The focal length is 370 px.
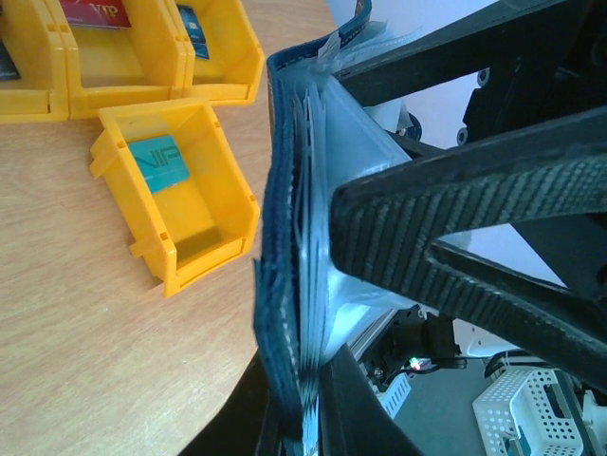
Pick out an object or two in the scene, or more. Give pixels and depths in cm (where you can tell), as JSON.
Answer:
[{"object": "holder", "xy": [283, 285], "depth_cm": 6.2}, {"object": "red VIP card", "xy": [95, 11]}]

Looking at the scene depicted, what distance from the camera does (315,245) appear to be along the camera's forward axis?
0.225 ft

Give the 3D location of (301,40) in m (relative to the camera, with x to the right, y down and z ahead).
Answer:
(0.001, -0.343, 0.687)

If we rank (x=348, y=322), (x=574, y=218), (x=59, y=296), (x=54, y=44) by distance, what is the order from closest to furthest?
1. (x=348, y=322)
2. (x=574, y=218)
3. (x=54, y=44)
4. (x=59, y=296)

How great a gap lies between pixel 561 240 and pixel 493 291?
0.199ft

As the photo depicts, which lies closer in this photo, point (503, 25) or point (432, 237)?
point (432, 237)

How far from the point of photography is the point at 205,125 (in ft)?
1.328

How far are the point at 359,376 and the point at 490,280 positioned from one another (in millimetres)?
30

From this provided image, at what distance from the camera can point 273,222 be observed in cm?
6.4

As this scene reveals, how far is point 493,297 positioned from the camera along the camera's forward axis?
0.212 ft

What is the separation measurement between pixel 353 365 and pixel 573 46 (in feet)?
0.344

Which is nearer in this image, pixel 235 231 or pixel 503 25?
pixel 503 25

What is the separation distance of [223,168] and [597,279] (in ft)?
1.194

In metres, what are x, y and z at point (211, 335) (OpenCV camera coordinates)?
(-0.101, 0.126, 0.421)

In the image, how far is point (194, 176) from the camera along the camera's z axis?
17.62 inches

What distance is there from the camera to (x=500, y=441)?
71.9 cm

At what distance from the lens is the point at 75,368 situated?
32.5cm

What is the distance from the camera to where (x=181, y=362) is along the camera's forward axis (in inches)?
15.36
